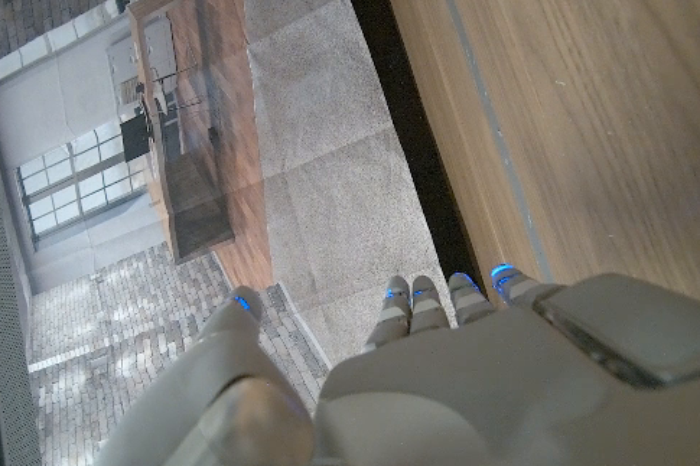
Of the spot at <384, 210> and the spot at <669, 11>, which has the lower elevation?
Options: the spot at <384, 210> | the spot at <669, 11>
the spot at <669, 11>
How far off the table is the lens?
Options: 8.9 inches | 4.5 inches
4.5 inches
